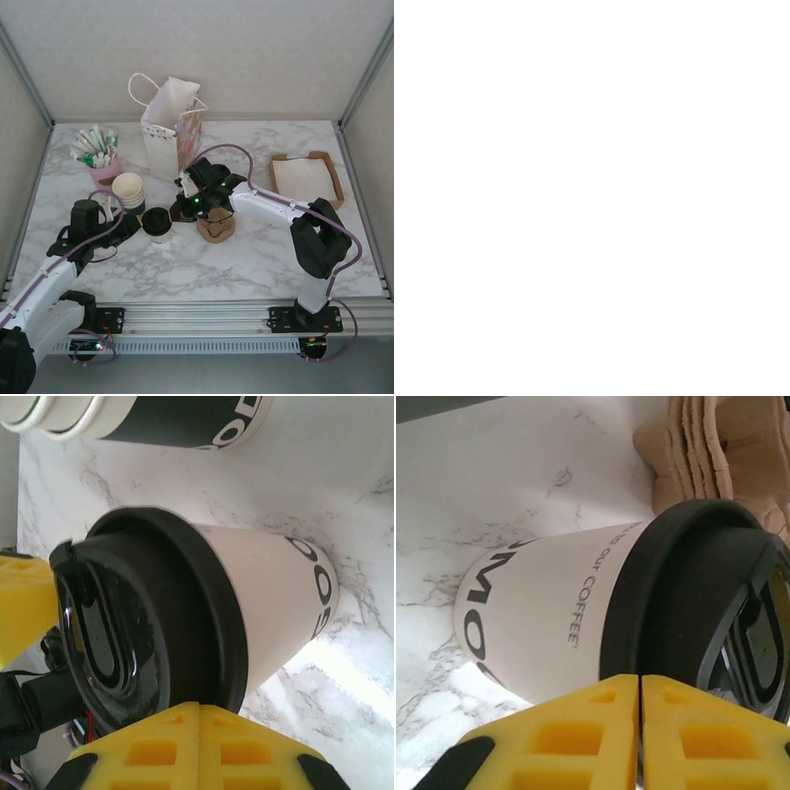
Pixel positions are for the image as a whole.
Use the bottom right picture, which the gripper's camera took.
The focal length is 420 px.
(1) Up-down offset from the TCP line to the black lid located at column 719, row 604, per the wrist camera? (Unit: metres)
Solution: Up: 0.018 meters
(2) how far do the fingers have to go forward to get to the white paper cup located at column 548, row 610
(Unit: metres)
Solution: ~0.029 meters
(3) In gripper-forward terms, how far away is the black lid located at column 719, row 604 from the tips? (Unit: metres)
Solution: ~0.010 meters
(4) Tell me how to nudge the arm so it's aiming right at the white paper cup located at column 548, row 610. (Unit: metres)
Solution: Left: 0.027 meters and up: 0.002 meters
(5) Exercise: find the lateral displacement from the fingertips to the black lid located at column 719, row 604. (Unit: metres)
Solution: Right: 0.017 meters
